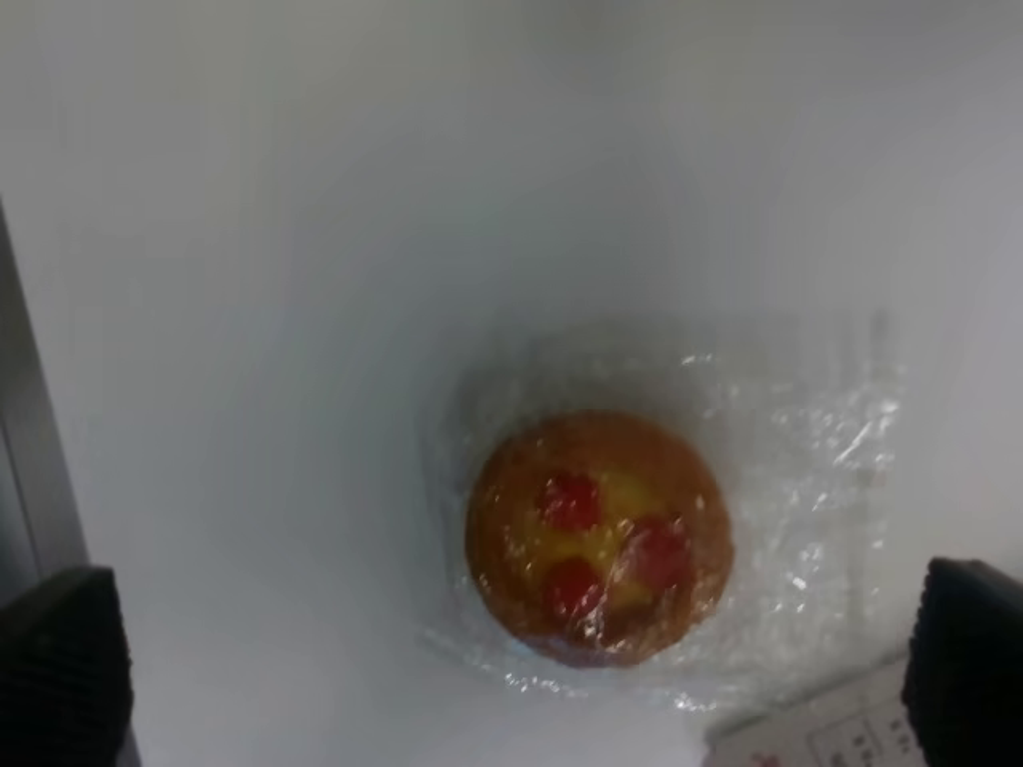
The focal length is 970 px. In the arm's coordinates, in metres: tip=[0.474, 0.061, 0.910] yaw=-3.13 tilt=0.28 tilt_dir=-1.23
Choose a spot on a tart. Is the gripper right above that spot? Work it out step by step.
Tart: pixel (600, 536)
Spot straight below the gripper: (555, 425)
Gap right in the image ~ 0.013 m
Gap up in the image ~ -0.027 m
Image right, in the arm's axes = (cos(yaw), sin(yaw)) = (cos(-3.13), sin(-3.13)) = (-1.000, -0.012)
Image up, in the arm's axes = (-sin(yaw), cos(yaw)) = (0.012, -1.000)
Move = gap right * image right + gap up * image up = 0.013 * (-1.000, -0.012) + (-0.027) * (0.012, -1.000) = (-0.013, 0.027) m
New position = tip + move = (0.474, 0.061) + (-0.013, 0.027) = (0.461, 0.088) m
Length of the move = sqrt((-0.013)**2 + 0.027**2) = 0.030 m
Lined up (within 0.02 m)? 0.030 >= 0.02, so no
